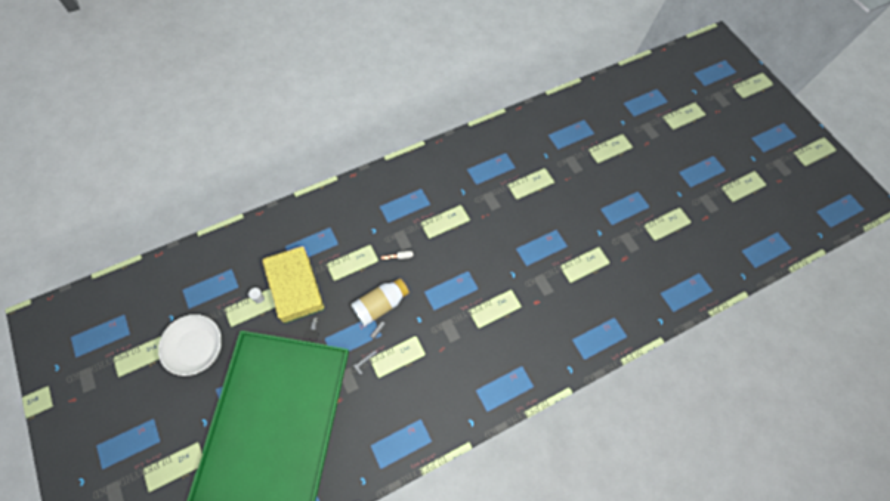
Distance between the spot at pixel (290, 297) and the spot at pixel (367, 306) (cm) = 13.0
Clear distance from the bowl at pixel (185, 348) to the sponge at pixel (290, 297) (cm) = 9.8
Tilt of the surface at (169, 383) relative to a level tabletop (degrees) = 0
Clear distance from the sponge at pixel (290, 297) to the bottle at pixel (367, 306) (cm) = 4.9
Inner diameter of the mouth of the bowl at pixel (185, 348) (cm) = 9.4
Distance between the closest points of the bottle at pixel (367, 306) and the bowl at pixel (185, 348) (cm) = 21.7
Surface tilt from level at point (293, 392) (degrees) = 0
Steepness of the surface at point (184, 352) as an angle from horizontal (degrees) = 2
